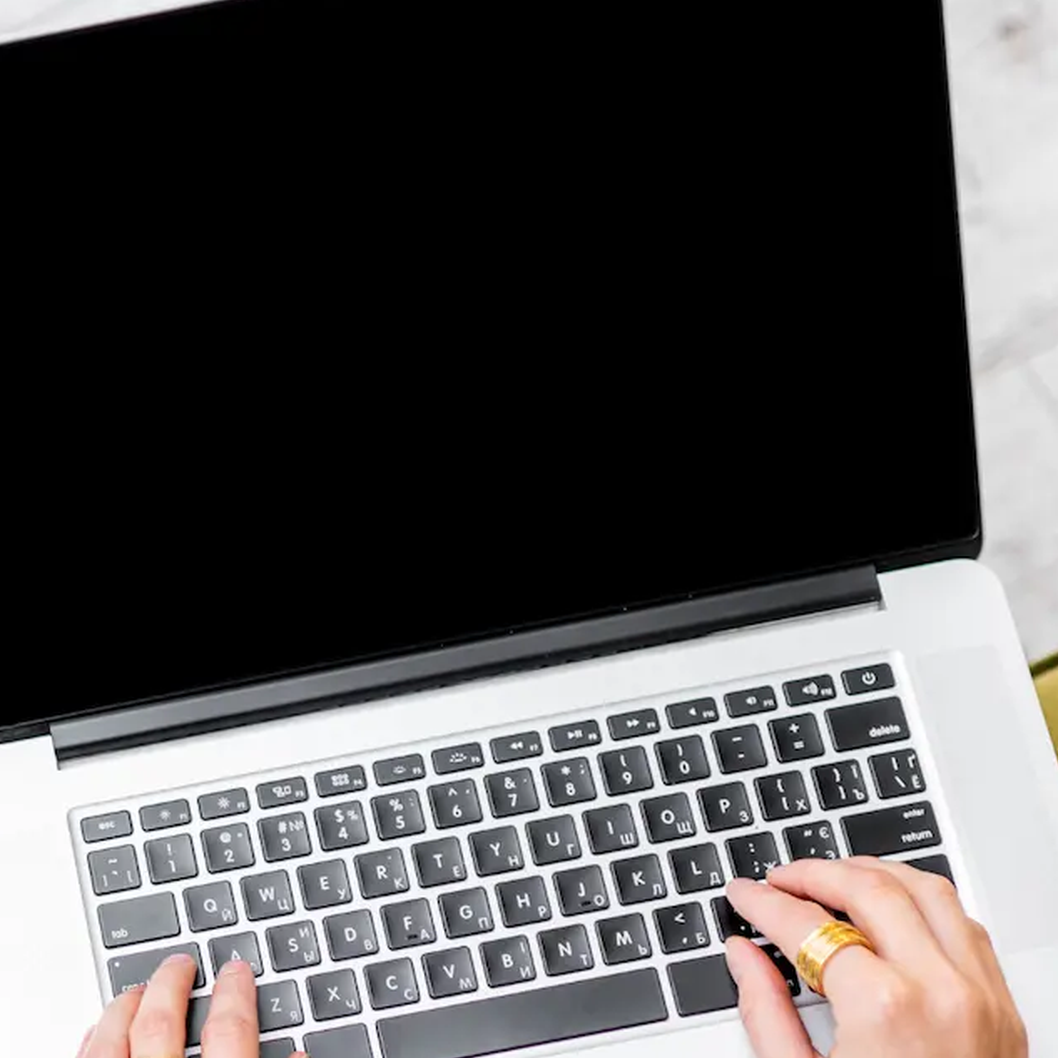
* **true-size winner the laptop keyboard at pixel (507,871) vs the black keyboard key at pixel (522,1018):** the laptop keyboard
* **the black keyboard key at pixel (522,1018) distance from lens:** 76.4 cm
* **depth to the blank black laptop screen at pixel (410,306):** 77.4 cm
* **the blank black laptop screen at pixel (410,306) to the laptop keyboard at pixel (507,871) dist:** 18.3 cm
